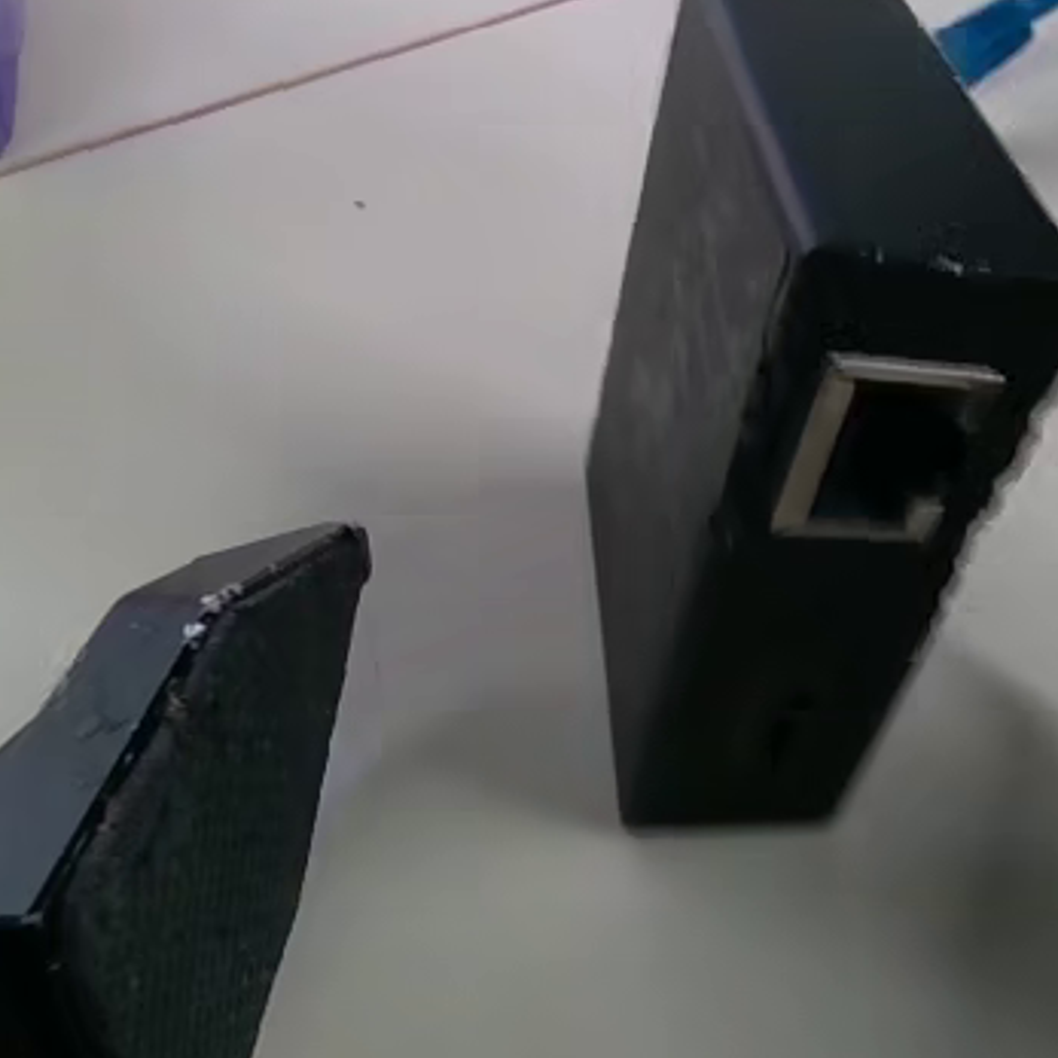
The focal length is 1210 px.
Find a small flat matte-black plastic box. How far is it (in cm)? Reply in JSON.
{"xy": [812, 391], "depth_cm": 7.6}
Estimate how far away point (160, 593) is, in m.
0.080
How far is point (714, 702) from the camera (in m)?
0.093
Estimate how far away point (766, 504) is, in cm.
8.1
